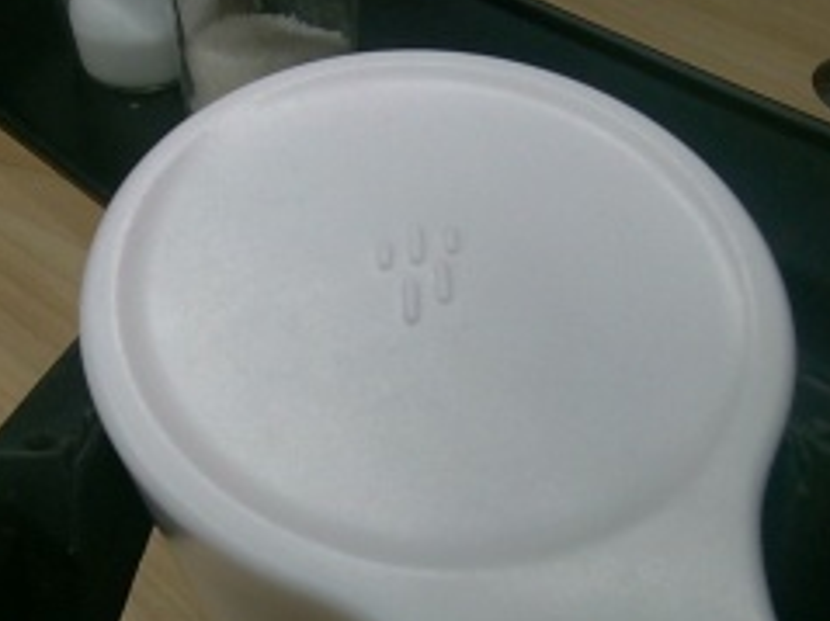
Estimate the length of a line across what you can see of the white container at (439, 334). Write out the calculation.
Real span: about 6.4 cm
Edges: (97, 395), (791, 382)
Span in the image = sqrt((791 - 97)^2 + (395 - 382)^2) = 694 px
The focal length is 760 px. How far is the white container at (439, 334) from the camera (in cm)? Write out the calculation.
Depth = focal length * real span / span in the image = 760 * 6.4 / 694 = 7.0 cm
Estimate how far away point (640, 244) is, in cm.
7.7
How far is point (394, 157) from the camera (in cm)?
8.5
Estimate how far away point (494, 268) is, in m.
0.077
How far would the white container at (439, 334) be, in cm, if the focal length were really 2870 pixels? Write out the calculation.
Depth = focal length * real span / span in the image = 2870 * 6.4 / 694 = 26.5 cm
